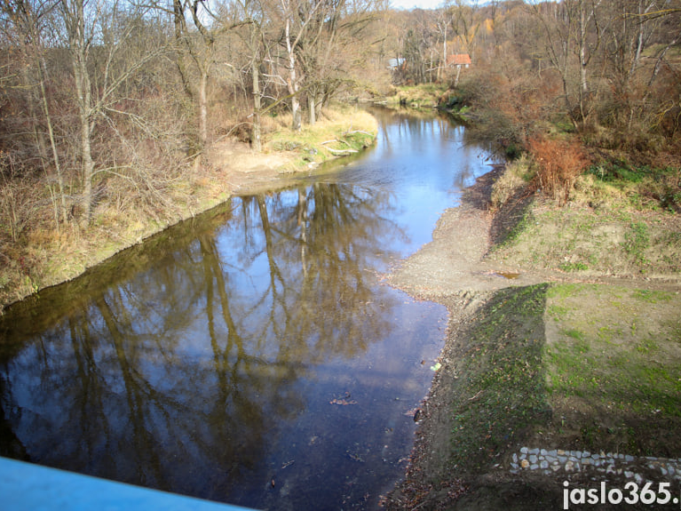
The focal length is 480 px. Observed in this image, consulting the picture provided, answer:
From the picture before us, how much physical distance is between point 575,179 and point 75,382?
51.2 feet

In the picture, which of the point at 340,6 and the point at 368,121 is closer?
the point at 340,6

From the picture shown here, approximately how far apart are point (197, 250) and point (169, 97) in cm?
794

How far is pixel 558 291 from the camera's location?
1057 centimetres

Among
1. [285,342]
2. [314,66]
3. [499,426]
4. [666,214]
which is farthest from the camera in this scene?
[314,66]

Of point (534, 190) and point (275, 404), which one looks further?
point (534, 190)

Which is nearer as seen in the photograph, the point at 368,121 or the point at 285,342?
the point at 285,342

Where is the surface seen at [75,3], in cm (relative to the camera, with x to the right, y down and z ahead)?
(-767, -731, 1363)

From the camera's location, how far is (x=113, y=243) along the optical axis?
1656cm

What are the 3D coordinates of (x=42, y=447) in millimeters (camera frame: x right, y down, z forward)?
(-5134, 3299, 8083)

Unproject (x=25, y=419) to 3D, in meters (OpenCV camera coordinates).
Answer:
(-5.92, 3.07, 8.82)

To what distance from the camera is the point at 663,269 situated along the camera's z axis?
11831mm

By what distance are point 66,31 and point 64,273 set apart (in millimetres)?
7292

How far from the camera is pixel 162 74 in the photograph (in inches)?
922

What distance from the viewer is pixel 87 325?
40.0 feet

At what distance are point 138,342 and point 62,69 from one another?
1244 cm

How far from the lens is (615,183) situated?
1554 centimetres

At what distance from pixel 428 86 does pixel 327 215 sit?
163 feet

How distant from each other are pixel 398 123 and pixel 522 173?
2711cm

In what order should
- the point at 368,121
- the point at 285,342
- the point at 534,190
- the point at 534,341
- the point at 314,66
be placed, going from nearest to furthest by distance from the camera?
1. the point at 534,341
2. the point at 285,342
3. the point at 534,190
4. the point at 314,66
5. the point at 368,121

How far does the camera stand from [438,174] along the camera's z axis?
85.8ft

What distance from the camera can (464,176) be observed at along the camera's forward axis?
83.7 feet

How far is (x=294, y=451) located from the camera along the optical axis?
7744 mm
